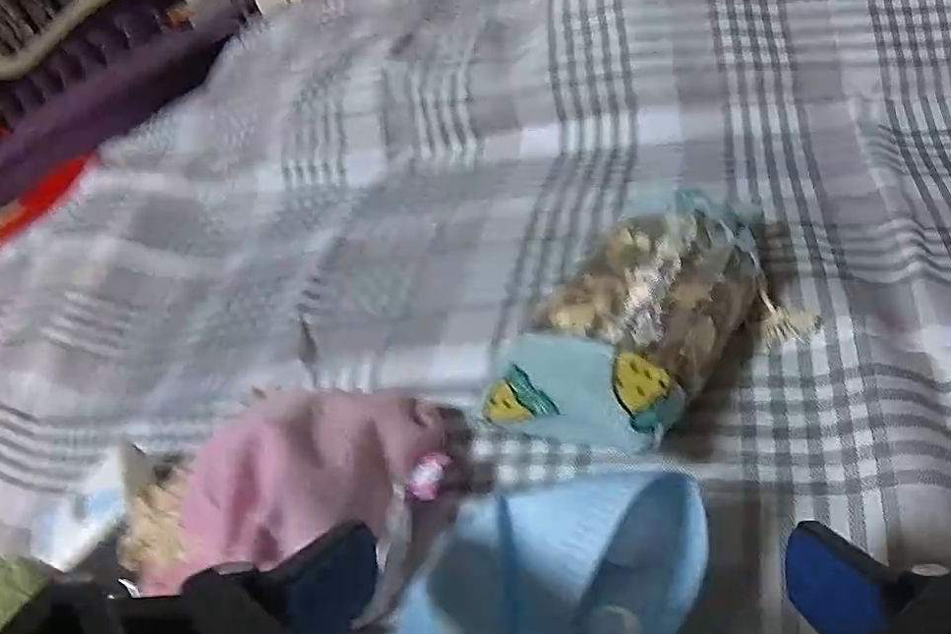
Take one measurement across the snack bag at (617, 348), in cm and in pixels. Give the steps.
Physical size: about 10.5 cm
Edge pixels: (510, 429), (756, 246)
Size in pixels = sqrt((756 - 510)^2 + (429 - 246)^2) = 307 px
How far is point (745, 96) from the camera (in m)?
0.39
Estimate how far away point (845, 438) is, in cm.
21.9
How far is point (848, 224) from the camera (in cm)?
30.1
